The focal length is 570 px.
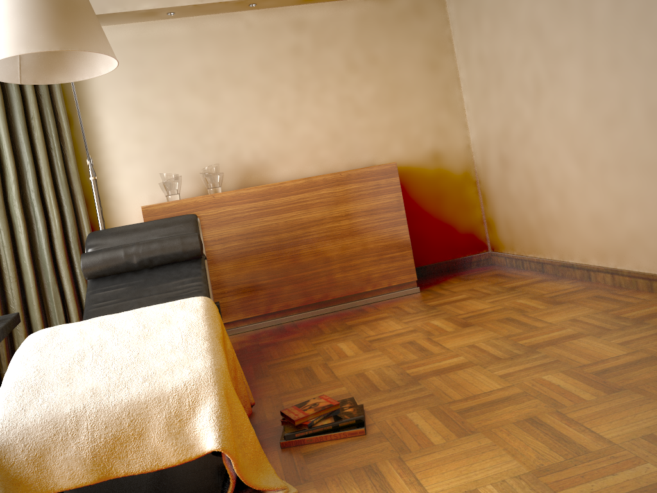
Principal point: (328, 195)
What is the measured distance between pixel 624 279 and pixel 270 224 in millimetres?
2062

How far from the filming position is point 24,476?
4.51ft

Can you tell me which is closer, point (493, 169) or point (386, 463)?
point (386, 463)

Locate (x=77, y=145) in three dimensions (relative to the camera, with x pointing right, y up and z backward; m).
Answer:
(-1.69, 0.34, -3.82)

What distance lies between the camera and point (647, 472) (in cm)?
135

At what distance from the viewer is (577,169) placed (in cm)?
325

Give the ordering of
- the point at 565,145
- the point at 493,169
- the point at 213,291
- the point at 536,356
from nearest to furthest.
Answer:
1. the point at 536,356
2. the point at 565,145
3. the point at 213,291
4. the point at 493,169

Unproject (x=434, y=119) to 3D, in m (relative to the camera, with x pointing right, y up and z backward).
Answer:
(0.82, 0.59, -4.36)

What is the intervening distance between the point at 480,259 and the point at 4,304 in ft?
10.7

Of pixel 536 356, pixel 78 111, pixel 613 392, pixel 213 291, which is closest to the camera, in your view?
pixel 613 392

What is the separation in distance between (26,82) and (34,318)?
1.65 meters

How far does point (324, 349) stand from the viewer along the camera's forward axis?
2.88m

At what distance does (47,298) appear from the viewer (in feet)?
11.0

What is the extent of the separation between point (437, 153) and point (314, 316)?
1.61 meters

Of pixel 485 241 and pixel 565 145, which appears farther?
pixel 485 241

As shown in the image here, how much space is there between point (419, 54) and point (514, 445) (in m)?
3.29

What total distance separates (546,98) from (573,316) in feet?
4.51

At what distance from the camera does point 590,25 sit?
116 inches

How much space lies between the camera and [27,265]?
328 cm

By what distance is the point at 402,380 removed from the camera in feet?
7.35

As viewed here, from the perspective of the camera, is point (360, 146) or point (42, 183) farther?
point (360, 146)

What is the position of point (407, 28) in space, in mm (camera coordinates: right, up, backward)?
(601, 1276, -4335)

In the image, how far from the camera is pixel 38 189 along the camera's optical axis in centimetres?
338
